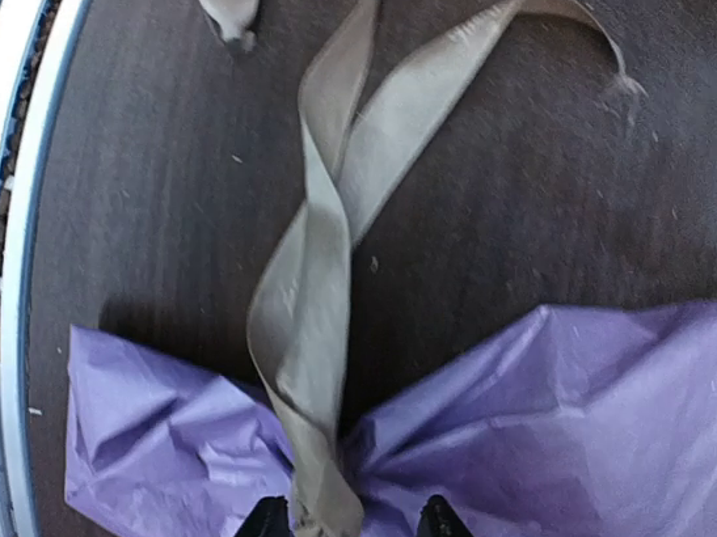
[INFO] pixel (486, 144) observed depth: 182 mm
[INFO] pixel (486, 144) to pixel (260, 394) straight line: 136 mm
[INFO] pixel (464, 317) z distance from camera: 192 mm
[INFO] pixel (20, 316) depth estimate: 141 mm
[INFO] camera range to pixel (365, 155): 168 mm
